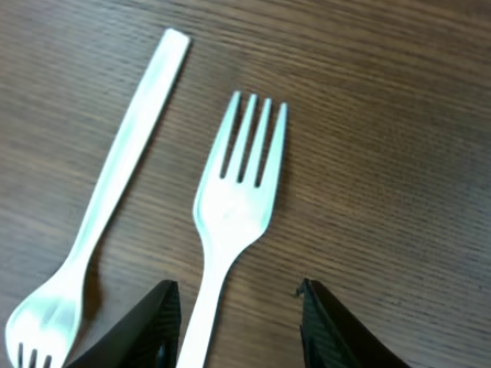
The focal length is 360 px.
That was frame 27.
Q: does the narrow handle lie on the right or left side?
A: left
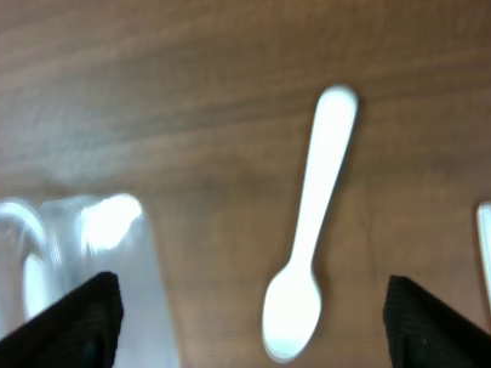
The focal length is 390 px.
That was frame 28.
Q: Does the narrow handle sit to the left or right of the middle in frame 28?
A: right
